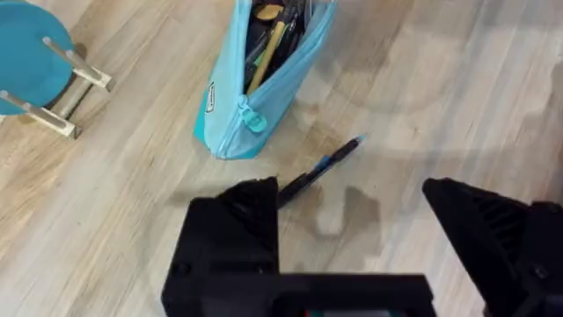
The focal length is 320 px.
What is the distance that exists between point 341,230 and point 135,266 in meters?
0.234

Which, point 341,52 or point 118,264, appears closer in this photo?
point 118,264

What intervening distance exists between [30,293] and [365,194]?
1.258ft

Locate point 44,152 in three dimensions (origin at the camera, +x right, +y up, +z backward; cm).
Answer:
(-26.8, 1.0, -36.6)

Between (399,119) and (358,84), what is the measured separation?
2.69 inches

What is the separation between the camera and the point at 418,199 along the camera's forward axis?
1.280ft

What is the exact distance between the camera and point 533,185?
0.406 metres

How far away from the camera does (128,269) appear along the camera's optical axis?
350 mm

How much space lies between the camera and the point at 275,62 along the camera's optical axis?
1.209 ft

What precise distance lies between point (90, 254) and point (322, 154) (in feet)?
0.934

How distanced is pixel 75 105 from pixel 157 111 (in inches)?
3.64

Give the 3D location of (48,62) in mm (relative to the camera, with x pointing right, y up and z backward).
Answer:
(-246, 106, -342)

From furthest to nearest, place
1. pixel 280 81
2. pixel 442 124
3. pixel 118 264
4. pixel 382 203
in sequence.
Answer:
pixel 442 124, pixel 382 203, pixel 118 264, pixel 280 81

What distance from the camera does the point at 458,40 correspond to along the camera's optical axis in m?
0.436

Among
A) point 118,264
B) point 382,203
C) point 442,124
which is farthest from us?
point 442,124

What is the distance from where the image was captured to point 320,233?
1.226ft

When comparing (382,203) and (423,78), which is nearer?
(382,203)

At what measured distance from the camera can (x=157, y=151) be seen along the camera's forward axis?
0.376 meters

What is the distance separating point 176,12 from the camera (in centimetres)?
41.0

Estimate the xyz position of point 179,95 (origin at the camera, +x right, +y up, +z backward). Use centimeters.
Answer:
(-12.1, 8.1, -39.1)

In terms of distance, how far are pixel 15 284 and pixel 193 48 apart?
0.327 m

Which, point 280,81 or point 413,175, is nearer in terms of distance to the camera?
point 280,81

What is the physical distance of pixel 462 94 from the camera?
42.2cm
